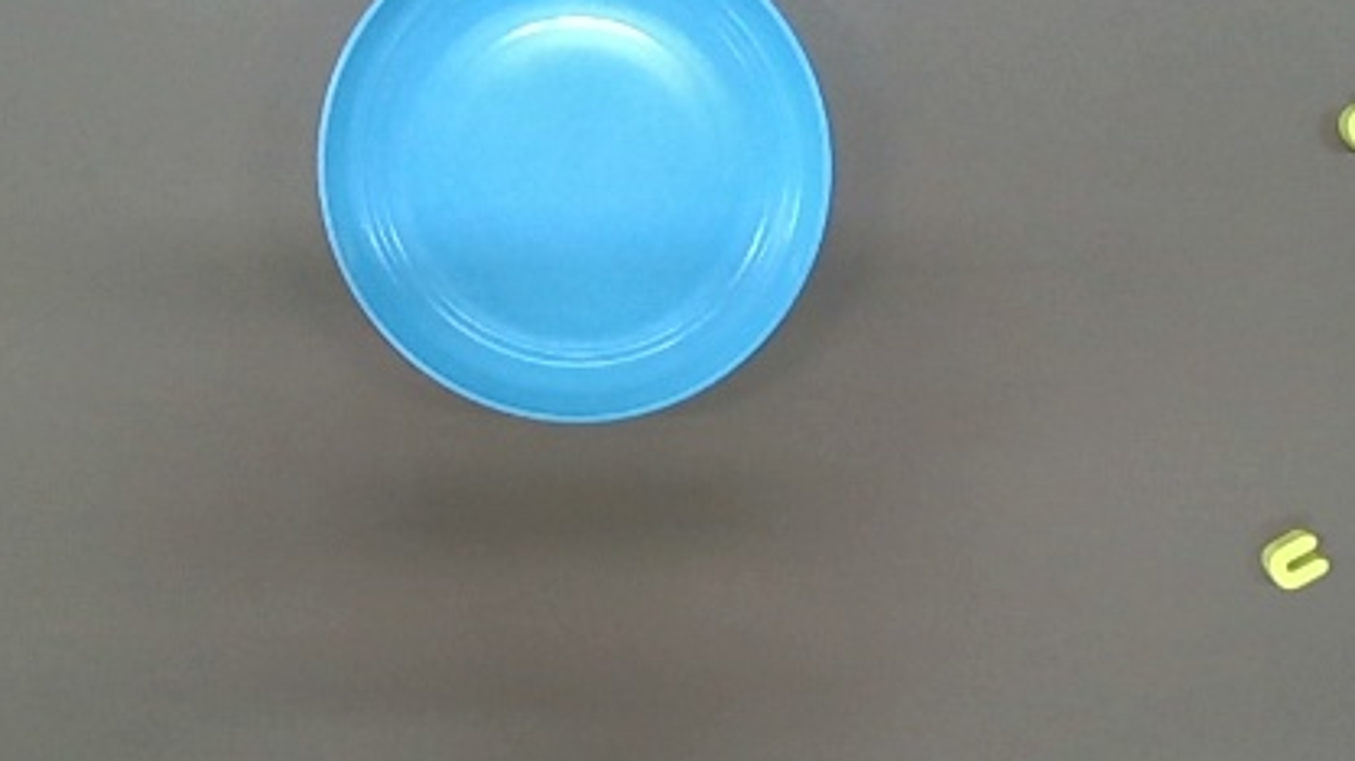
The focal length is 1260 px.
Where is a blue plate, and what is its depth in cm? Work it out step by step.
Location: (580, 121)
Opposite edges: (320, 165), (830, 165)
Span in pixels = 830 − 320 = 510 px
Actual span ≈ 19.7 cm
Depth = focal length × actual span / span in pixels = 1260 × 19.7 / 510 = 48.7 cm
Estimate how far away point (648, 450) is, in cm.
54.8
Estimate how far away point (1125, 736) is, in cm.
60.1
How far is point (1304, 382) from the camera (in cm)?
54.4
